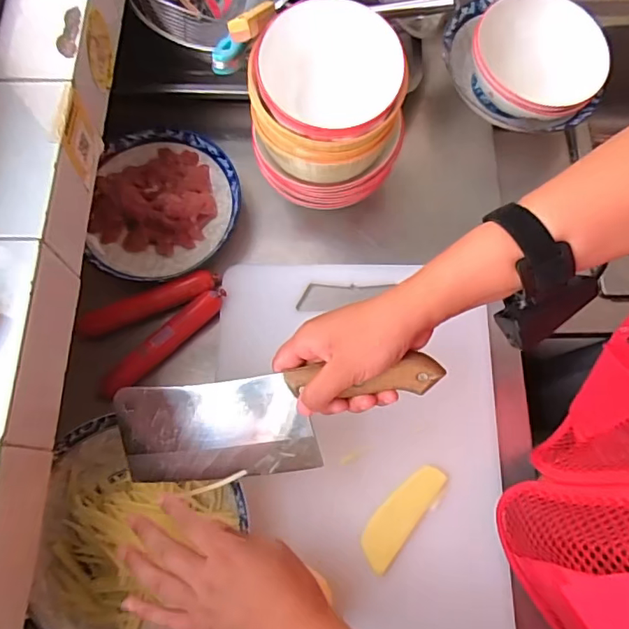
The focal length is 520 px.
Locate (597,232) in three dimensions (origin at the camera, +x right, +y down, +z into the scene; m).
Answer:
(0.181, -0.052, 0.330)

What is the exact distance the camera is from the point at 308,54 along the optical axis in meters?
0.49

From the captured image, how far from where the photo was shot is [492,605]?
494 millimetres

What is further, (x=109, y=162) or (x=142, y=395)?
(x=109, y=162)

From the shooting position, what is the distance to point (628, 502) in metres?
0.35

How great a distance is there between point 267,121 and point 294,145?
0.03 m

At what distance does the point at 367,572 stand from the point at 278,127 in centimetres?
42.2

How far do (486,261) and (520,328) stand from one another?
0.07 m

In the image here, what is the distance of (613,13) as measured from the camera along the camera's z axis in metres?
0.74

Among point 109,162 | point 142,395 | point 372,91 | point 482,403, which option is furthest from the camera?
point 109,162

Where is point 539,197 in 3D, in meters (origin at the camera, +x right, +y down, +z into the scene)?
(0.147, -0.076, 0.336)

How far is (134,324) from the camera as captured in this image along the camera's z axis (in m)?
0.58

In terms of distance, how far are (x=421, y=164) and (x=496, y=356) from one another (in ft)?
0.90

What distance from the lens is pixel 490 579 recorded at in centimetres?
50.6

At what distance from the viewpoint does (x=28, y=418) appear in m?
0.60

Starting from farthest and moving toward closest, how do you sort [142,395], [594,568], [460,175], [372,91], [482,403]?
1. [460,175]
2. [482,403]
3. [372,91]
4. [142,395]
5. [594,568]

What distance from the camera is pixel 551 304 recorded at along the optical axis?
14.54 inches

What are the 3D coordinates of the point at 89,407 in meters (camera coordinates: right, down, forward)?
(-0.245, 0.101, 0.562)

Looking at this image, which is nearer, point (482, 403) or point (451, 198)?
point (482, 403)

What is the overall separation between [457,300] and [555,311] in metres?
0.08

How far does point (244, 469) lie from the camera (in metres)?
0.44

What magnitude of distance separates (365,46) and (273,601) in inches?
18.77

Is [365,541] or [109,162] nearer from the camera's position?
[365,541]
